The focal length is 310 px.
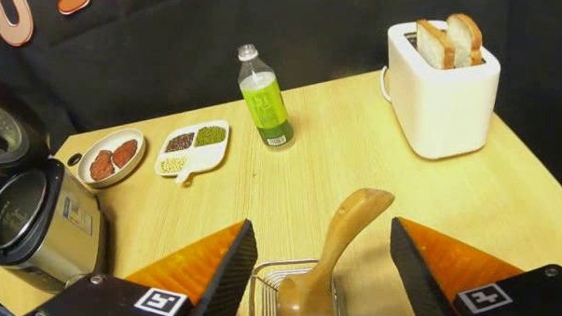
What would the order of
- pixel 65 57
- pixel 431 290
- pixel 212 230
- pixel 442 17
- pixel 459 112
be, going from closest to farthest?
pixel 431 290 → pixel 459 112 → pixel 212 230 → pixel 442 17 → pixel 65 57

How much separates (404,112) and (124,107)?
74.6 centimetres

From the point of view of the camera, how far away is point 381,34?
59.6 centimetres

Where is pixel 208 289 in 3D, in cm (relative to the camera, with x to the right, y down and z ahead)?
(-2.8, 5.7, 10.0)

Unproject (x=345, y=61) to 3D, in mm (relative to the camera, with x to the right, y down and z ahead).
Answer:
(151, -258, 657)

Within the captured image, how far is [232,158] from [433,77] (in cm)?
37.5

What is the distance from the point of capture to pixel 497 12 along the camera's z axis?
1.675 ft

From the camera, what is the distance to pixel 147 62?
668 mm

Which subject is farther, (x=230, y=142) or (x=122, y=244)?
(x=230, y=142)

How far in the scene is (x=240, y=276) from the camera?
130 mm

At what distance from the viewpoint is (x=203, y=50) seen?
2.111 ft

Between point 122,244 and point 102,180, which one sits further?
point 102,180

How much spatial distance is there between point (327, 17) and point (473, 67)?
39.3 cm

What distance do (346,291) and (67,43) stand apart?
2.880 feet

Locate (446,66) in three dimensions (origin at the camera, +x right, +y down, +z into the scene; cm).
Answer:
(20.1, -11.8, 30.4)

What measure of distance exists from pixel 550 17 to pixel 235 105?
0.78m

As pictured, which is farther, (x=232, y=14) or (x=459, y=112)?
(x=232, y=14)

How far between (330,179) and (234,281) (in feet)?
1.09

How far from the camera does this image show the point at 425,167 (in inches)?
15.58

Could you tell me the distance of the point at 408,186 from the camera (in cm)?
38.3

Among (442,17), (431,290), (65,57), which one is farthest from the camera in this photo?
(65,57)

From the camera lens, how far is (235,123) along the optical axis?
63.1cm

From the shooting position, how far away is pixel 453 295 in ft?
0.26
